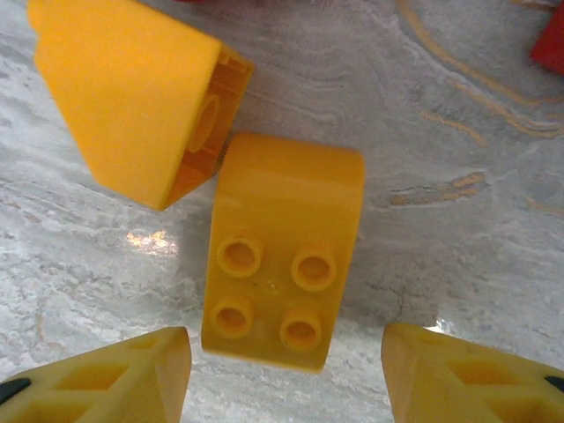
Measure pixel (189, 329) to pixel (389, 310), straight line.
(1) 6.1 cm
(2) 3.6 cm
1
Pixel (389, 310) or pixel (104, 22): which one is nearer the camera?
(1) pixel (389, 310)
(2) pixel (104, 22)
2
Distance of pixel (486, 316) from camera < 3.9 cm?
(1) No
(2) Yes
1
What's the spatial distance between pixel (486, 316) and pixel (110, 40)?
(1) 5.1 cm
(2) 11.1 cm
(3) 24.2 cm
2
Can you tell how far pixel (189, 329) is from the camera?
(1) 10.7 cm
(2) 20.8 cm
1
What's the camera depth reading for pixel (365, 309)?
(1) 10.0 cm
(2) 37.9 cm
(3) 74.0 cm
(4) 19.4 cm
1
Tell me how far into the scene pixel (487, 364) sits, measured from the camera.
(1) 13.9 cm
(2) 27.6 cm
(3) 7.0 cm
3
Check whether the distance from the camera to pixel (110, 40) exceeds 2.4 cm.
(1) Yes
(2) No
1
